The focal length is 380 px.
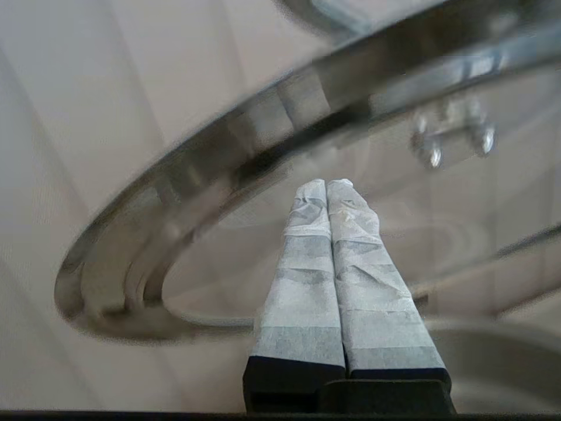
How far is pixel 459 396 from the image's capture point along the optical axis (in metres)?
0.354

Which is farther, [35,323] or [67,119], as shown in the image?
[35,323]

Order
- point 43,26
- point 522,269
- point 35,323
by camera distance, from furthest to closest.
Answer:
point 522,269 → point 35,323 → point 43,26

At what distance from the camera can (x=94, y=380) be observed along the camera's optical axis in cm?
38.1

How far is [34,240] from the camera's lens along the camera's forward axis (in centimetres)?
31.8

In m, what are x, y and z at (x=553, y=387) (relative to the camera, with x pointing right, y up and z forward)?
(0.231, -0.149, 0.308)

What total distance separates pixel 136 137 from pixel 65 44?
0.077 meters

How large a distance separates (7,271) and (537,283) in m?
0.578

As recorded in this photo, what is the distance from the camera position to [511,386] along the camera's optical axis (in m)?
0.333

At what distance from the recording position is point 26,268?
0.325 m

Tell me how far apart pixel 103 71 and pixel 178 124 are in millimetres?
64

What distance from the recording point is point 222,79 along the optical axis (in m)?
0.304

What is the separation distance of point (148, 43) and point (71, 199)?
0.453 ft

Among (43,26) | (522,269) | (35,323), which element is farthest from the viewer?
(522,269)

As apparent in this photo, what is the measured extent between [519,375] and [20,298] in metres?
0.445

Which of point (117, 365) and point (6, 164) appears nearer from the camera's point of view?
point (6, 164)

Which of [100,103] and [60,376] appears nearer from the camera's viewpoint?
[100,103]

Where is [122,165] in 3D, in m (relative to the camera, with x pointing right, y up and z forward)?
(-0.127, 0.036, 0.312)

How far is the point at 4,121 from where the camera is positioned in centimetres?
28.1

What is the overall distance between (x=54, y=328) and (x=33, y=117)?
0.190 m

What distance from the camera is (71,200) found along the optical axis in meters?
0.313

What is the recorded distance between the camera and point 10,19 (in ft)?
0.851

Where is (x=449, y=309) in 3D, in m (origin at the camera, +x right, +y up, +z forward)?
(0.208, -0.121, 0.457)
